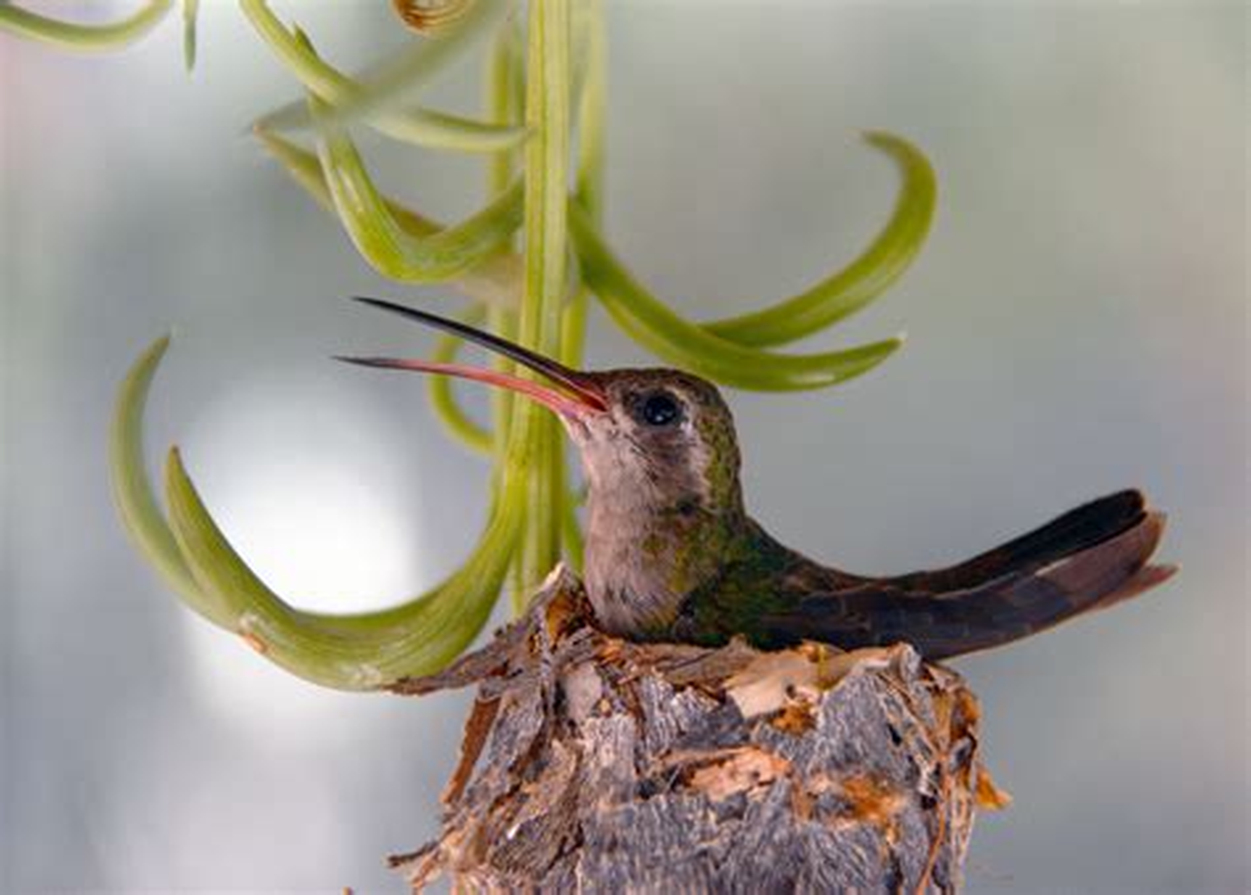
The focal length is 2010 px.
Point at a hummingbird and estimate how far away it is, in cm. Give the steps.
Pixel: (753, 576)
Edge pixels: (357, 363), (1165, 576)
Span in the image = sqrt((1165 - 357)**2 + (576 - 363)**2) = 836 px
True span ~ 7.1 cm
Distance = focal length * true span / span in the image = 2010 * 7.1 / 836 = 17.1 cm
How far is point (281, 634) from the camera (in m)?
0.161
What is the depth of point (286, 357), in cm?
22.6
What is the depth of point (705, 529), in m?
0.175
